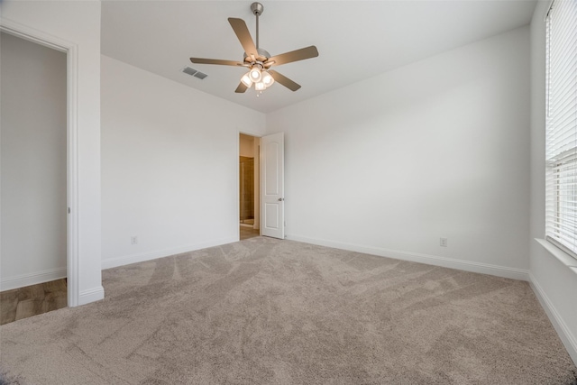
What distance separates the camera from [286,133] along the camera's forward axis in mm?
4949

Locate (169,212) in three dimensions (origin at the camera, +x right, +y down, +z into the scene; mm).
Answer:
(-1961, 326, 3725)

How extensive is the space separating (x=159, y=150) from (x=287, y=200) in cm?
257

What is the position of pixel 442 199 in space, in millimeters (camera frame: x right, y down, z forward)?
(2091, 98, 3086)

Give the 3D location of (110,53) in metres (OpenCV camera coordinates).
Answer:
(-2.37, -1.84, 3.01)

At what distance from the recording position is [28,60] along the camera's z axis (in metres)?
2.62

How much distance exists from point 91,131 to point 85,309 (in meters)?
1.61

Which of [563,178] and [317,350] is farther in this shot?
[563,178]

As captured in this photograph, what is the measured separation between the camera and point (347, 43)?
112 inches

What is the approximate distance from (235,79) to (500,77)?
139 inches

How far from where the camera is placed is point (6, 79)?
2492 mm

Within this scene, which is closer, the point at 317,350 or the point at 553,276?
the point at 317,350

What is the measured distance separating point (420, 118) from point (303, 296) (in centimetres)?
290

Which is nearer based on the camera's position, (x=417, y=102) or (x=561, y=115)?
(x=561, y=115)

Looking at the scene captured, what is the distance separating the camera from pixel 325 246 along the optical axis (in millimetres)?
4250

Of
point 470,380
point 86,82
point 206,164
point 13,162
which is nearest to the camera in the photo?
point 470,380

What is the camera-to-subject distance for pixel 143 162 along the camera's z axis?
344 cm

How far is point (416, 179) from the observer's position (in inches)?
130

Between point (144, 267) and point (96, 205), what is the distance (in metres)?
1.31

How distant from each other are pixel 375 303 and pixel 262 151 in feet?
13.0

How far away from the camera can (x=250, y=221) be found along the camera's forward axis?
7.63m

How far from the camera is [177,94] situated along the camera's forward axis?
3.80m

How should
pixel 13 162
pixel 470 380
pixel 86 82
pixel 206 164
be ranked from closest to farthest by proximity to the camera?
pixel 470 380
pixel 86 82
pixel 13 162
pixel 206 164
